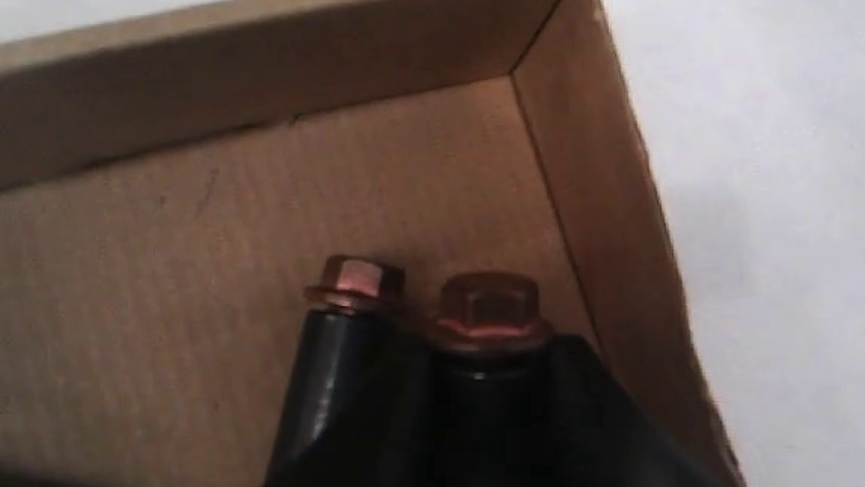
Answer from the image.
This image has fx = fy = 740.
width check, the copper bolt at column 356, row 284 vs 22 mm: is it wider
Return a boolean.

False

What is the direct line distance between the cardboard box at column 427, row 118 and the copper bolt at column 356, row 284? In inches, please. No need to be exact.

2 in

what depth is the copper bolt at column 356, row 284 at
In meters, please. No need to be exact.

0.14 m

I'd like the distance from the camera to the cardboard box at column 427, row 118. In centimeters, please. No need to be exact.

17 cm

